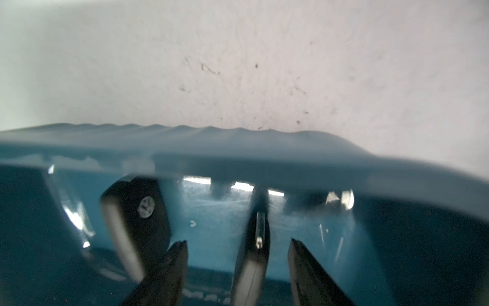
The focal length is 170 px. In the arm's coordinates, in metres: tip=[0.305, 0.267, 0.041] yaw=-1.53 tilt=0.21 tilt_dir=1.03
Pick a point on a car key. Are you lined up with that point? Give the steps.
Car key: at (255, 238)
Spot straight below the gripper: (240, 250)
Error right in the picture ~ 0.007 m
Error up in the picture ~ 0.009 m
Picture right, in the arm's axes = (cos(yaw), sin(yaw)) = (cos(-1.53), sin(-1.53)) = (0.041, -0.999)
Picture up, in the arm's axes = (-sin(yaw), cos(yaw)) = (0.999, 0.041)
Move = error right * picture right + error up * picture up = 0.007 * (0.041, -0.999) + 0.009 * (0.999, 0.041) = (0.009, -0.007) m
New position = tip + move = (0.305, 0.267) + (0.009, -0.007) = (0.314, 0.260) m
Length of the move = sqrt(0.009**2 + (-0.007)**2) = 0.011 m
Lined up (within 0.02 m)? 0.011 < 0.02, so yes
